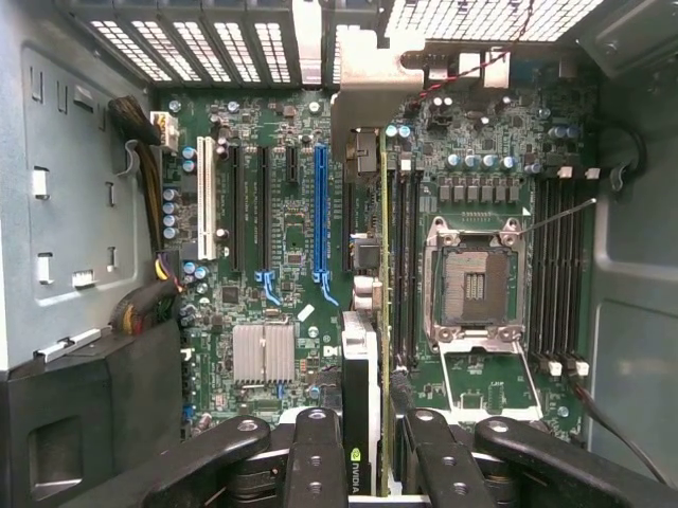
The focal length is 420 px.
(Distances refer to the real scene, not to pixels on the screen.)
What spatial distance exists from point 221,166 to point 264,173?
31 mm

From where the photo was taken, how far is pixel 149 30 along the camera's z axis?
0.693 feet

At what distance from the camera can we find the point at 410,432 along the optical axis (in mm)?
100

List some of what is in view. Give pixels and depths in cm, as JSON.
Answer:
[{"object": "gpu", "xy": [360, 393], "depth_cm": 12.6}, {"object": "green motherboard", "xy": [265, 266], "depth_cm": 30.4}, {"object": "open processor socket", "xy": [474, 280], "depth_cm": 31.2}]

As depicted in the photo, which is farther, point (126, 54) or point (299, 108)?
point (299, 108)

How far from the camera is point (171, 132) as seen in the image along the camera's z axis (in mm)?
282

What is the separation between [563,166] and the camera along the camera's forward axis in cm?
30.7

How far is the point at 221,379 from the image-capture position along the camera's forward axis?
312 mm

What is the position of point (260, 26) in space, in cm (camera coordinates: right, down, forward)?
(-3.9, -11.7, 20.8)

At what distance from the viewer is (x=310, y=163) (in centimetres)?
30.4

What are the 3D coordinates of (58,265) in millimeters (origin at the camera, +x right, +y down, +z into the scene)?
(-133, 3, 197)

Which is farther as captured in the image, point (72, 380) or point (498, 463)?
point (72, 380)

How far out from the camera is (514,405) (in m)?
0.322

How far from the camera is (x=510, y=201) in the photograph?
307 millimetres

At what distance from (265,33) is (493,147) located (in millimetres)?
182

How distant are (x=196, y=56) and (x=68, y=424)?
0.679ft

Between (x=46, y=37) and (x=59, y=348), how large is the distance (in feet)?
0.468

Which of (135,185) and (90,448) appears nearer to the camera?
(90,448)
